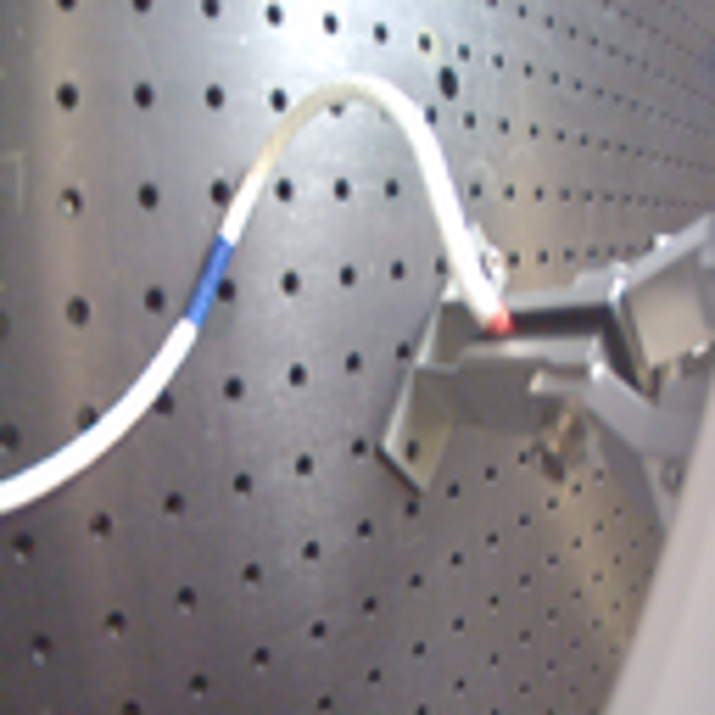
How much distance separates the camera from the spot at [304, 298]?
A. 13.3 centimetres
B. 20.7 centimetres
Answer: B
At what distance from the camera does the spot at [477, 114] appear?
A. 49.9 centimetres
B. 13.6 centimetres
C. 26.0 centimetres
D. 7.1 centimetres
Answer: C
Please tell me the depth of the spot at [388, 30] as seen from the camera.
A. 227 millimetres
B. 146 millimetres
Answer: A
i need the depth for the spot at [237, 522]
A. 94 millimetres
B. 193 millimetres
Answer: B
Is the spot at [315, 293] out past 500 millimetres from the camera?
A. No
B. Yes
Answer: A
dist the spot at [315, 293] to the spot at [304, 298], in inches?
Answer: 0.2 inches.
